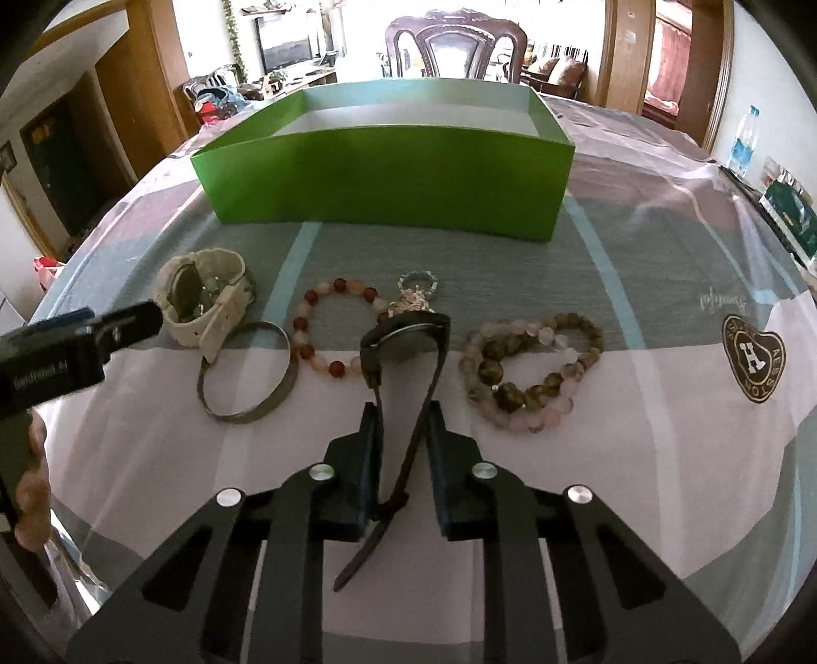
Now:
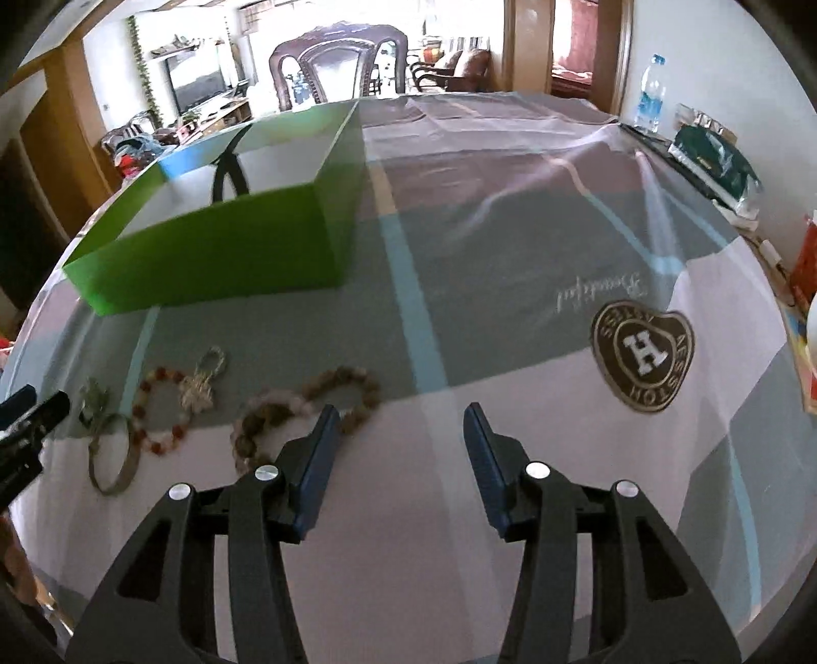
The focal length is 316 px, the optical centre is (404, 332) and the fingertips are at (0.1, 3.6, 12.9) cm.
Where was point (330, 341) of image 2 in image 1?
[547, 290]
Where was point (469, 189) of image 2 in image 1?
[624, 193]
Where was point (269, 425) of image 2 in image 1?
[507, 355]
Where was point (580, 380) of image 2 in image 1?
[719, 365]
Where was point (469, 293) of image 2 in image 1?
[644, 278]
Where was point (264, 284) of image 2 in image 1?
[475, 223]
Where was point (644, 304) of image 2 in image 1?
[749, 322]
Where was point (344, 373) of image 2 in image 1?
[577, 318]
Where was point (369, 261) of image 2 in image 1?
[564, 230]
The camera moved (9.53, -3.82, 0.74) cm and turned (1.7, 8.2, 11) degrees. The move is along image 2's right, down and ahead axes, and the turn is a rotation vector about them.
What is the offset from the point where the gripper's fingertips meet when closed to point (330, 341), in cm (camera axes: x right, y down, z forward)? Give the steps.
Match in image 1: (547, 290)
Lens distortion: too large to triangulate
Depth by eye ≈ 17.3 cm
Right of the camera = (x − centre x) × depth / focal length = (330 − 404) × 17.3 / 316 = -4.1 cm
Down from the camera = (y − centre y) × depth / focal length = (341 − 332) × 17.3 / 316 = 0.5 cm
From the fingertips = (right, down, depth) − fingertips = (-4.1, 0.5, 17.3) − (0.1, 3.6, 12.9) = (-4.2, -3.1, 4.4) cm
Between the fingers? no
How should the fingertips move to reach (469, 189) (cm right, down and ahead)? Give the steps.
Match in image 1: (624, 193)
Lens distortion: too large to triangulate
Depth by eye ≈ 26.4 cm
Right of the camera ≈ 6.0 cm
Down from the camera ≈ -13.2 cm
From the fingertips = (right, down, depth) − fingertips = (6.0, -13.2, 26.4) − (0.1, 3.6, 12.9) = (5.9, -16.8, 13.5) cm
Between the fingers? no
